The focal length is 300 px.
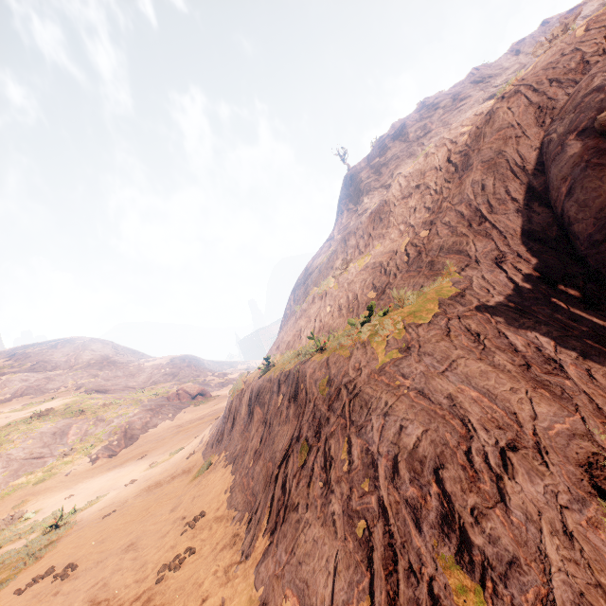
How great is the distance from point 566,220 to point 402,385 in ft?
18.4

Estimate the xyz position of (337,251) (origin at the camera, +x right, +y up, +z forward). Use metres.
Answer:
(2.04, 3.05, 17.92)

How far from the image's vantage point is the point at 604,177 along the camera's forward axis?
19.1ft

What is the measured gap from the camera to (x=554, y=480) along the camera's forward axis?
10.1ft

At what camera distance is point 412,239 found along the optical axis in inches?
389

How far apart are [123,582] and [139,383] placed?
176 ft

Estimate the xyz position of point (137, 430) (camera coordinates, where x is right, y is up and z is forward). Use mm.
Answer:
(-15882, -12242, 29125)

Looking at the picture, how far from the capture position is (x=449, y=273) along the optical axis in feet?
23.4

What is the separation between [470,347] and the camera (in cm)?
469

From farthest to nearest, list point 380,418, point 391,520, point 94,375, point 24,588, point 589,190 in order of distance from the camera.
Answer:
point 94,375
point 24,588
point 589,190
point 380,418
point 391,520

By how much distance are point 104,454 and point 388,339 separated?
28126 millimetres

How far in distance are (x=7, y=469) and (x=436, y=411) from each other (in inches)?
1276

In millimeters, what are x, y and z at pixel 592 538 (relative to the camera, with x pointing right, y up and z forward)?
(2555, -2078, 2676)

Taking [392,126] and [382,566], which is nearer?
[382,566]

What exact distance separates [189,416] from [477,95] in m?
43.5

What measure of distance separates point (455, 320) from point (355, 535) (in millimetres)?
3684

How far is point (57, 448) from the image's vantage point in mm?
25344

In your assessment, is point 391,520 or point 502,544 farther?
point 391,520

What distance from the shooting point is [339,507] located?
3.67 meters

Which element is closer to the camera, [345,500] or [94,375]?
[345,500]

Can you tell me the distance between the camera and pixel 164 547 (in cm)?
663

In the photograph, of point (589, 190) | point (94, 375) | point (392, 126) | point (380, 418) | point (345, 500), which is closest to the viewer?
point (345, 500)

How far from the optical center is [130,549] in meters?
7.28
